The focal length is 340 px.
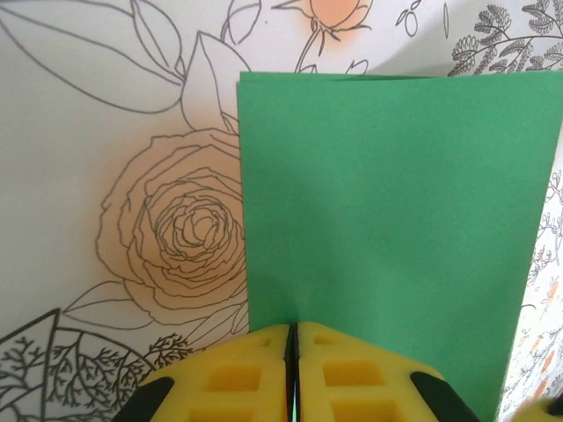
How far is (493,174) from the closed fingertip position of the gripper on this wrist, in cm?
8.1

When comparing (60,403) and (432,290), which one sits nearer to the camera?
(60,403)

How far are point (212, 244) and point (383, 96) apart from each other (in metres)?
0.053

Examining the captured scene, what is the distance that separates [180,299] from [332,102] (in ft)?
0.174

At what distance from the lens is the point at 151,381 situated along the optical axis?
2.44 inches

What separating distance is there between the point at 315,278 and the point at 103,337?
0.161ft

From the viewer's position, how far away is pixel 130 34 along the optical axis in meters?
0.052

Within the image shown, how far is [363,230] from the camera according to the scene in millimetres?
91

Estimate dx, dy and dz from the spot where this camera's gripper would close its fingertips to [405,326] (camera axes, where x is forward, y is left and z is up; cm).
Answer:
(1.9, -3.8, -0.4)

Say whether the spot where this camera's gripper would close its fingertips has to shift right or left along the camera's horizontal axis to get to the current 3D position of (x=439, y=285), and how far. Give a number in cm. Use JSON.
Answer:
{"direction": "right", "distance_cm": 5.0}

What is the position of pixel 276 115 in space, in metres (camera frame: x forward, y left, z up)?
(0.070, 0.002, 0.020)

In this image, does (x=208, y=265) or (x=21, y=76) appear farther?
(x=208, y=265)

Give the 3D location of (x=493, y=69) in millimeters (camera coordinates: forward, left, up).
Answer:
(112, -69, 47)

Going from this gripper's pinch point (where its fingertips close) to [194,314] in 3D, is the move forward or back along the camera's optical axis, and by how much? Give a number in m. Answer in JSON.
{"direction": "back", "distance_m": 0.020}

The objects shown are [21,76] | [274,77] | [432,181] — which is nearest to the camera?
[21,76]

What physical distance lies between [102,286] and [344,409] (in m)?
0.047

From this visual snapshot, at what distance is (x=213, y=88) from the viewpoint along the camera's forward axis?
6.2cm

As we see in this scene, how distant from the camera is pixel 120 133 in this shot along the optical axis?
55 mm

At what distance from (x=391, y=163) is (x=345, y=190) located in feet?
0.049

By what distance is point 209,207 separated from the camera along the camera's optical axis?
6.9 centimetres

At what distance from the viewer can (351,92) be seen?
77mm

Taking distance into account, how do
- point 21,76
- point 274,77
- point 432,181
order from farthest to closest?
point 432,181 → point 274,77 → point 21,76

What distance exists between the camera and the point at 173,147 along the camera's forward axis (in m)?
0.061

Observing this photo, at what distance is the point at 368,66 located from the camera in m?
0.081

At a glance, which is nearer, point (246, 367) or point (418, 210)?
point (246, 367)

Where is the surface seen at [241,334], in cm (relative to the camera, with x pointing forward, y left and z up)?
(8.3, 1.1, -3.0)
